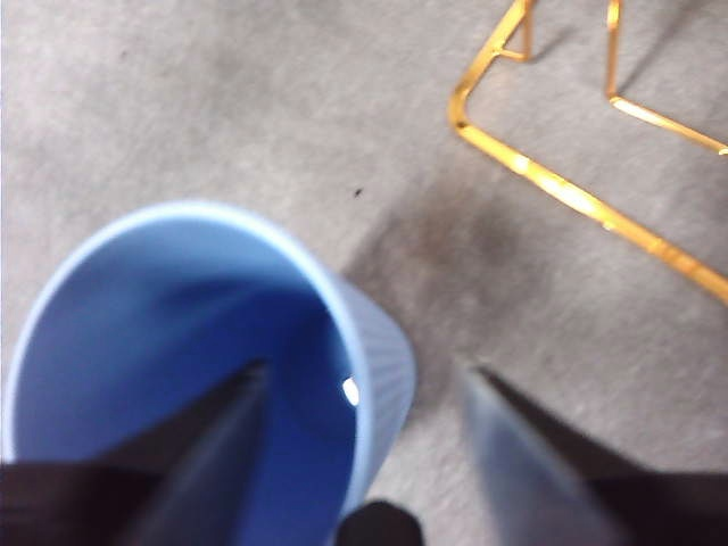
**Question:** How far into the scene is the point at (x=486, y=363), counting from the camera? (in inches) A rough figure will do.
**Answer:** 7 in

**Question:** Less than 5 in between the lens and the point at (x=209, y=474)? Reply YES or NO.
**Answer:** YES

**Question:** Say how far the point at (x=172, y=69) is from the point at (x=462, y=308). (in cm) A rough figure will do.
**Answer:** 18 cm

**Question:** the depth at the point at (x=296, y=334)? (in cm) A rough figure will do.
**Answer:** 20 cm

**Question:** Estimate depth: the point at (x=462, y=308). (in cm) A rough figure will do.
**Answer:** 19 cm

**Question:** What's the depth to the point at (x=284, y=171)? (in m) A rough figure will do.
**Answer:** 0.22 m

